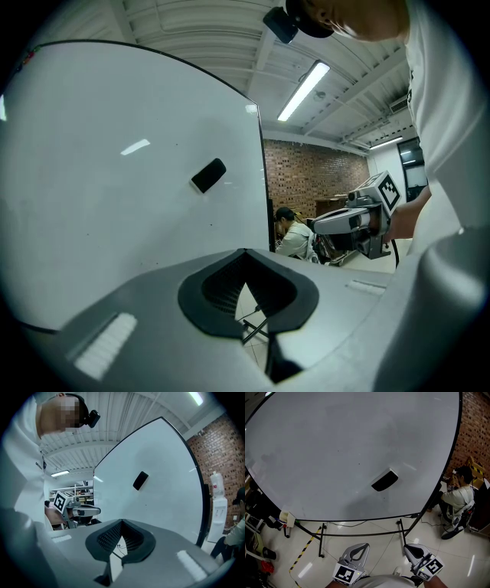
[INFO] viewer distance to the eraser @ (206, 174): 13 inches
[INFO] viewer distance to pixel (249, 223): 18 inches
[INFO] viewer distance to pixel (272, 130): 101 inches
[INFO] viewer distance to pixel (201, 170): 12 inches
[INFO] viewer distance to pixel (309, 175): 105 inches
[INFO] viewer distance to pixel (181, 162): 11 inches
